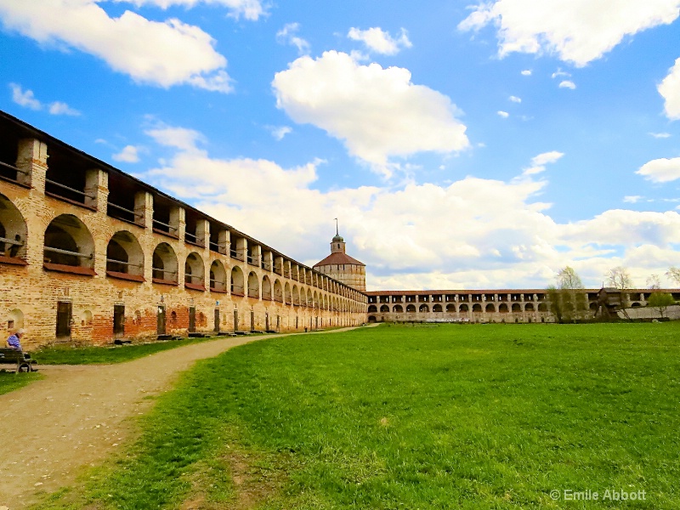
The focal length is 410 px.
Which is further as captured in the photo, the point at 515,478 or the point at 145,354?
the point at 145,354

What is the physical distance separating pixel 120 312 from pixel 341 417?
60.1 feet

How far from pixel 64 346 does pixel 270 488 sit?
1710 centimetres

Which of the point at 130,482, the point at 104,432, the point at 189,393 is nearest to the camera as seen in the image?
the point at 130,482

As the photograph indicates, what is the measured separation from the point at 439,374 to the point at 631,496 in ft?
23.3

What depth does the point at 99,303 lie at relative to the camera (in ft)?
67.6

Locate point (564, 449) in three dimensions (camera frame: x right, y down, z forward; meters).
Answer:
(3.55, 3.07, 6.45)

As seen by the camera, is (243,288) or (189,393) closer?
(189,393)

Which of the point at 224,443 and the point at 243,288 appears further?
the point at 243,288

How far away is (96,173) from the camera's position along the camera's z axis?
2133 centimetres

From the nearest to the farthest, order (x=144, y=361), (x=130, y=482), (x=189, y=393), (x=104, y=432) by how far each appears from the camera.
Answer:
(x=130, y=482)
(x=104, y=432)
(x=189, y=393)
(x=144, y=361)

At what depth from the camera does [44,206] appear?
18.1 m

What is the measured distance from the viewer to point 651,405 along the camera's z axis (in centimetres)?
816

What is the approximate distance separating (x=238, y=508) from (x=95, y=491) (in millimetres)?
1821

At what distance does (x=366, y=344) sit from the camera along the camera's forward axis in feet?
71.4

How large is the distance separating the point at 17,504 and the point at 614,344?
1937 cm

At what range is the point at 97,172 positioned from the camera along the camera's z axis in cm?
2134

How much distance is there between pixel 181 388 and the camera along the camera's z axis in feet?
34.7

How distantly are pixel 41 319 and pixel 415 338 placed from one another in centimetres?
1917

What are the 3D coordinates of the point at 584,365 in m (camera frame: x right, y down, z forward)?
(6.95, 3.15, 11.61)

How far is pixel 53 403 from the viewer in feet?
28.5

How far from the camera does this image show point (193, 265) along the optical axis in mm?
31812

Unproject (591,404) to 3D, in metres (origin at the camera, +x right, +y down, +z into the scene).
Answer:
(5.15, 3.06, 8.37)
